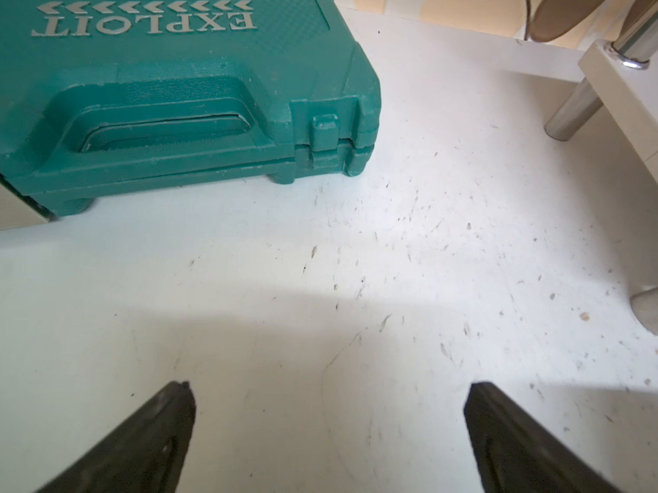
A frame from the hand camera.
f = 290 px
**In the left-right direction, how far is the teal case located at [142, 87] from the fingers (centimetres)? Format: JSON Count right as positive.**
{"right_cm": -9.9}

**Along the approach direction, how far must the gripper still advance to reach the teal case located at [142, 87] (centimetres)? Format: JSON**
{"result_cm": 10.5}

